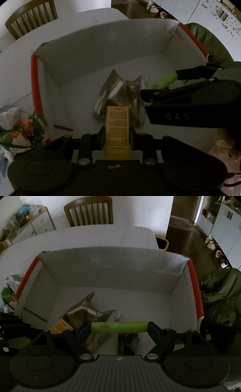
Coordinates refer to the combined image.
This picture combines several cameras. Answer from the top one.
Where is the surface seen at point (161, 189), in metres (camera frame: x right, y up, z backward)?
(0.018, -0.039, -0.036)

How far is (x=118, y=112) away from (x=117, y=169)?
0.084 m

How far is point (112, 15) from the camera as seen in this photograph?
0.342 metres

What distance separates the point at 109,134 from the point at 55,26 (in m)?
0.362

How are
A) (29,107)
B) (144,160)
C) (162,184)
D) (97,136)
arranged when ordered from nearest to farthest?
(162,184)
(144,160)
(97,136)
(29,107)

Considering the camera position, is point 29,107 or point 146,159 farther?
point 29,107

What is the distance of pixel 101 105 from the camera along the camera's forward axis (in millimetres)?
171

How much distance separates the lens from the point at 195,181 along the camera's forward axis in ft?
0.113

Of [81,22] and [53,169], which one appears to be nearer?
[53,169]

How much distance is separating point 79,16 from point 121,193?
1.473 feet

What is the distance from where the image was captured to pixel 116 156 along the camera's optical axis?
112mm

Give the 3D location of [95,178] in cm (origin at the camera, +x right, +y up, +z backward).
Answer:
(-1.2, -3.8, -4.4)

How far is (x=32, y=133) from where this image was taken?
6.17 inches

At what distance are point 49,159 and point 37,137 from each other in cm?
15.9

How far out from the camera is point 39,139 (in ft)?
0.525

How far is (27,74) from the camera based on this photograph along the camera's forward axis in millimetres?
190

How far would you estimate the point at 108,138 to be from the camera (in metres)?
0.120

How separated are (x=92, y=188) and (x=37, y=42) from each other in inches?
13.96

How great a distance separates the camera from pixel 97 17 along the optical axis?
1.027 feet

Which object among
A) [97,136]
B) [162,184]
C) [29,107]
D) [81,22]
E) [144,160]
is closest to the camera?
[162,184]

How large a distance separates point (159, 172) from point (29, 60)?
0.328 meters

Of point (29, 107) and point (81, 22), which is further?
point (81, 22)

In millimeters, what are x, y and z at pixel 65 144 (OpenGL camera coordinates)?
(-44, -34, -77)
